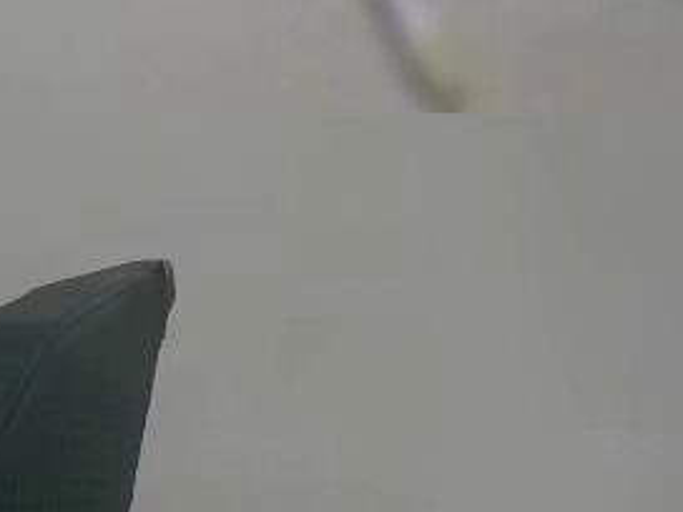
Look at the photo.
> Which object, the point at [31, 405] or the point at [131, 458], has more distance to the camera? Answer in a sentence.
That would be the point at [131, 458].
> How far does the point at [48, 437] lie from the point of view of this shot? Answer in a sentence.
I'd estimate 7.3 centimeters.
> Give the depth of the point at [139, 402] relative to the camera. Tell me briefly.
Approximately 9.7 centimeters.
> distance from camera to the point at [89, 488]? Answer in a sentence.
I'd estimate 8.1 centimeters.
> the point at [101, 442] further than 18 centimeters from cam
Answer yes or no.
No.
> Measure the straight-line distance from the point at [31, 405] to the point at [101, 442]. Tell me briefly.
Estimated: 1.5 centimeters.
